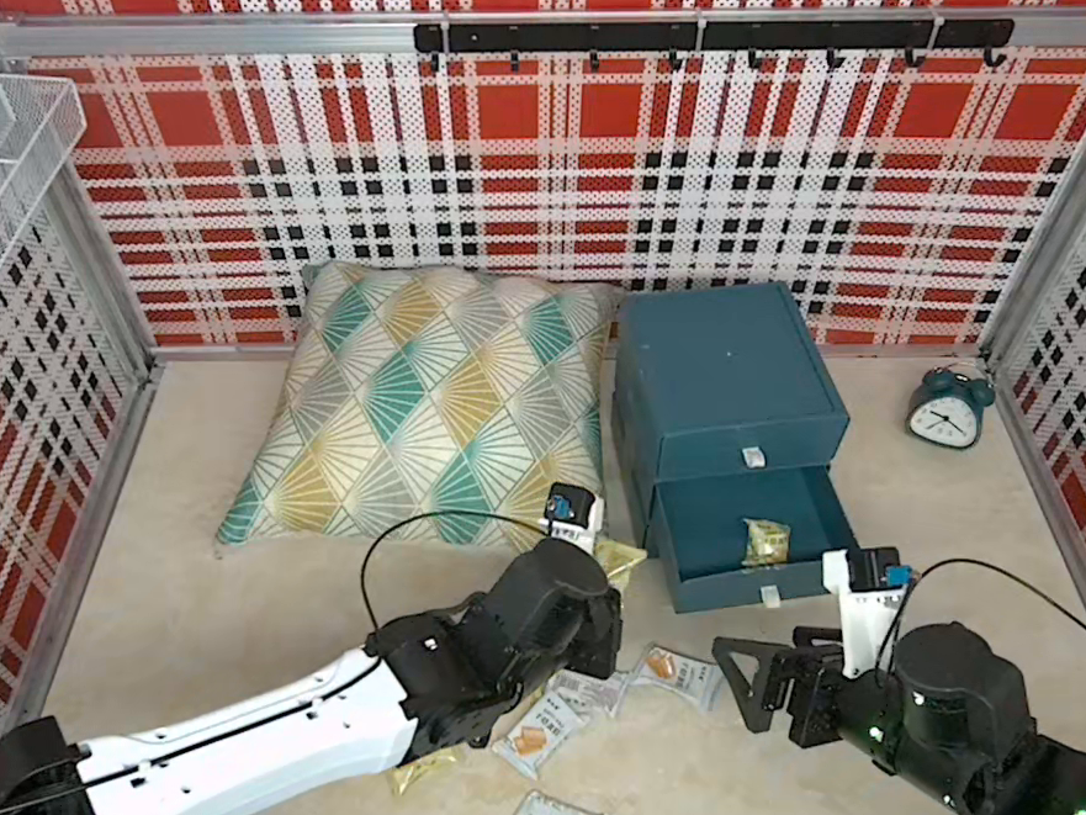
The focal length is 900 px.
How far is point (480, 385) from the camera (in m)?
0.986
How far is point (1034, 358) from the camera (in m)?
1.211
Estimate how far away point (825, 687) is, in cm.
64.0
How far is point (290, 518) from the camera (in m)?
0.945
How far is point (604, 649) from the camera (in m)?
0.701
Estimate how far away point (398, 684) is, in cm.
54.9
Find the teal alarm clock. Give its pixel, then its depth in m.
(947, 407), 1.099 m
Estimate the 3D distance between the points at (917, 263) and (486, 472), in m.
0.669
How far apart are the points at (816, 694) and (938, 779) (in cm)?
9.2
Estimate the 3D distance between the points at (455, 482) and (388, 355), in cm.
16.9
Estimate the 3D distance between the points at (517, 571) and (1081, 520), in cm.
85.6
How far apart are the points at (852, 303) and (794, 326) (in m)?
0.337
